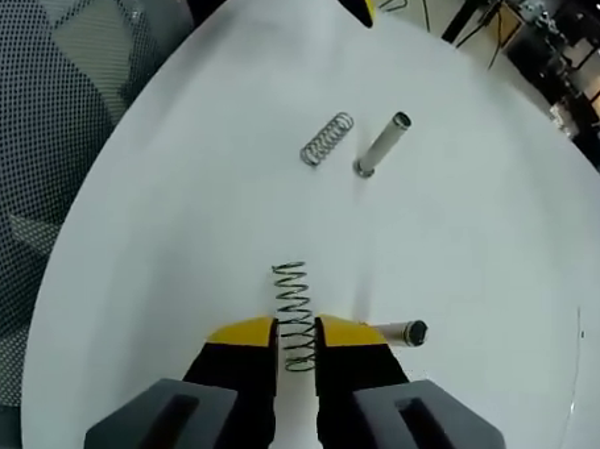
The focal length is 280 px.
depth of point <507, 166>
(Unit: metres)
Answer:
I'd say 0.270 metres.
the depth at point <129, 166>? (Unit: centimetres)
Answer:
Depth: 15.1 centimetres.
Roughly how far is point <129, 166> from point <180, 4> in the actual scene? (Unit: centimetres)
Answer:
Roughly 18.4 centimetres.
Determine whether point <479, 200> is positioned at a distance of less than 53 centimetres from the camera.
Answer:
yes
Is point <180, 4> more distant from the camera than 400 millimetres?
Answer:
no
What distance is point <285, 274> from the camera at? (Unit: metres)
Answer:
0.155 metres, roughly.
